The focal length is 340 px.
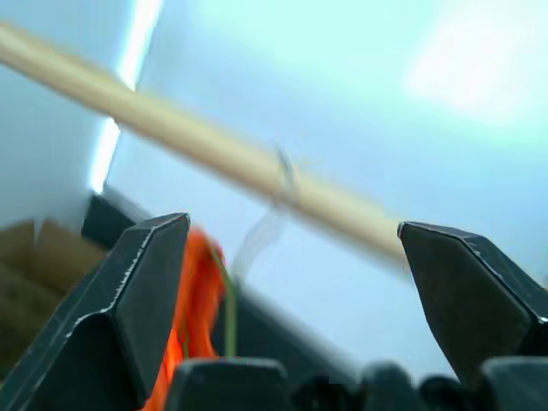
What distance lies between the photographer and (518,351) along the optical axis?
62 millimetres

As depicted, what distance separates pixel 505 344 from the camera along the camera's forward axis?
0.210 feet

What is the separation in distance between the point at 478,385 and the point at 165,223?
7.3 cm

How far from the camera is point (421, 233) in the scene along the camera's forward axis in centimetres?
9.4

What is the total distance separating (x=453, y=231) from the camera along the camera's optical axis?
8.2 cm

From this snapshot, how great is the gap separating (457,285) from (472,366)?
0.057 ft

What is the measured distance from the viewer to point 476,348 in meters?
0.071

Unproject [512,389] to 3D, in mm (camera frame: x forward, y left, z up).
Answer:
(50, -36, -28)

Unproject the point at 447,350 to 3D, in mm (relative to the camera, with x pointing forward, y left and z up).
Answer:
(81, -43, -35)

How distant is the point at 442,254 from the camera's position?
3.29 inches

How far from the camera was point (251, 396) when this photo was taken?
0.168 ft

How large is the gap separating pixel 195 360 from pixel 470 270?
5.9cm

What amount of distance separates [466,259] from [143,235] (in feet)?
0.236

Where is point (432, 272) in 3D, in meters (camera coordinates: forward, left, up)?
(0.087, -0.042, -0.018)

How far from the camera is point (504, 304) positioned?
0.064 m

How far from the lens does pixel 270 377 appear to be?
0.055 meters
